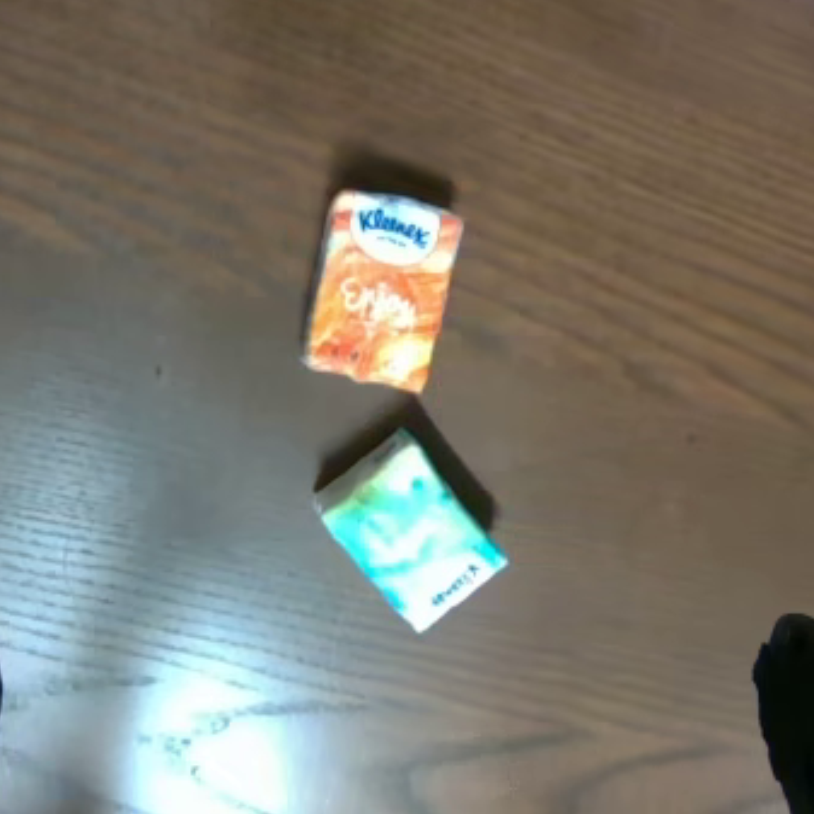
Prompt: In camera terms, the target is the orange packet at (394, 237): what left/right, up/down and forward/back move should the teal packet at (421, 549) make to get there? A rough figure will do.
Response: Left 1 centimetre, up 13 centimetres, back 2 centimetres

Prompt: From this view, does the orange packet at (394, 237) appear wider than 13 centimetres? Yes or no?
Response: No

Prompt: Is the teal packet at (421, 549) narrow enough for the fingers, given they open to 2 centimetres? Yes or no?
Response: No

